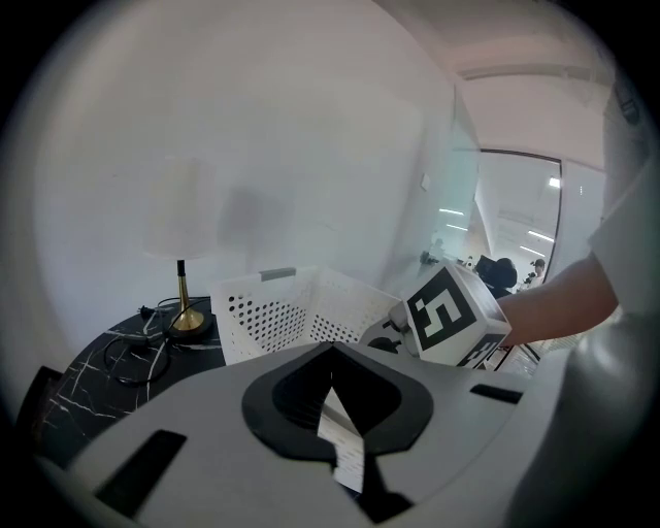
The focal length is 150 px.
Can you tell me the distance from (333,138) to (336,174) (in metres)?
0.135

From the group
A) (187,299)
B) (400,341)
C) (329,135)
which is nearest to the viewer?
(400,341)

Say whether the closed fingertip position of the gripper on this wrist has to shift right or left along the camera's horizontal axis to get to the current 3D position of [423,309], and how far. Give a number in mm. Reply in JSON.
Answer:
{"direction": "right", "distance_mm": 72}

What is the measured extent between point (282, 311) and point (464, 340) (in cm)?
29.2

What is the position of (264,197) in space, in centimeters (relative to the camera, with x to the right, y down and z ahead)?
(-20.8, -21.3, 44.4)

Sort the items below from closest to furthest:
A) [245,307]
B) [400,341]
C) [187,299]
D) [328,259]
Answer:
1. [400,341]
2. [245,307]
3. [187,299]
4. [328,259]

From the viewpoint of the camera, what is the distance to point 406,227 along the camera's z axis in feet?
2.718

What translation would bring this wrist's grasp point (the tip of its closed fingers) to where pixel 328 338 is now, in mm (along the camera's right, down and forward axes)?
(-14, 137, 269)

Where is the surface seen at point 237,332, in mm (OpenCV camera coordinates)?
(-93, 67, 135)

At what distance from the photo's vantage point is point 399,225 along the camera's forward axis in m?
0.798

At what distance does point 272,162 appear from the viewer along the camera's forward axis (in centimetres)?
41.3

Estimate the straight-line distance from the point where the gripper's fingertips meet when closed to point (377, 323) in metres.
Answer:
0.105

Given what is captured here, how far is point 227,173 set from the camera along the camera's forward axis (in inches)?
14.25

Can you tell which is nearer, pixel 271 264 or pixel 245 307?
pixel 245 307

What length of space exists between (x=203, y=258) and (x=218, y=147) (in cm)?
33.2

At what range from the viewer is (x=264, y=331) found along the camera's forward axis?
0.270 meters

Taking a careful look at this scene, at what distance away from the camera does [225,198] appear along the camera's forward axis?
38.6cm

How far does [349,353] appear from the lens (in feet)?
0.297

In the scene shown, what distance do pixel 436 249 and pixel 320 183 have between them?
102.5cm

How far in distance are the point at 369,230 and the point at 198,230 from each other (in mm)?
669

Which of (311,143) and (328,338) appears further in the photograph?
(311,143)

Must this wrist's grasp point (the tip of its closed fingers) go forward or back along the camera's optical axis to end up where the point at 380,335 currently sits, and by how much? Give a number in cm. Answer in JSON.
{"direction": "forward", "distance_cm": 7.4}

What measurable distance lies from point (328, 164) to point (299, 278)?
435 mm

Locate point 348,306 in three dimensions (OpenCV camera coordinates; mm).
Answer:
(40, 95, 348)

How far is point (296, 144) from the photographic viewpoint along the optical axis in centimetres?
42.4

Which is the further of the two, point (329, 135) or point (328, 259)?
point (328, 259)

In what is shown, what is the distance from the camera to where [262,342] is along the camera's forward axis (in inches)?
10.74
